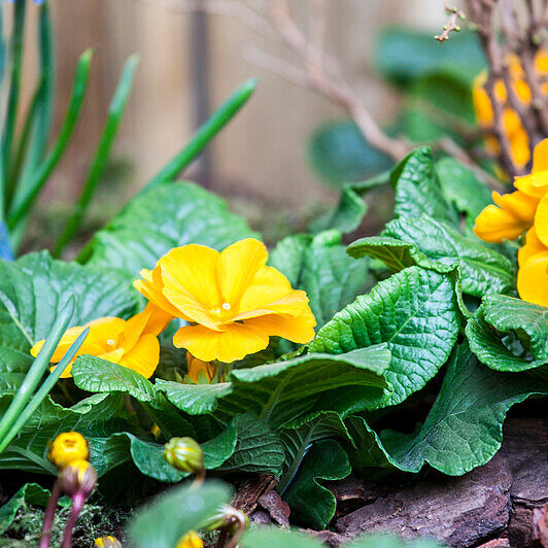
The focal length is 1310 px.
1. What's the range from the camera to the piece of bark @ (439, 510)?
Approximately 35.3 centimeters
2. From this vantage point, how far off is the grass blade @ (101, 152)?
Approximately 47.5 centimeters
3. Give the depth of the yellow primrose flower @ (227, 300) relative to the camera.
Approximately 35.5 centimeters
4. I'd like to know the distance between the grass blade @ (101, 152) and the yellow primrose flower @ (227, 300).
Approximately 14.1 centimeters
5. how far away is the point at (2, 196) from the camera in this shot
Approximately 48.6 centimeters
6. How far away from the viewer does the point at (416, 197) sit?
Approximately 40.9 centimeters
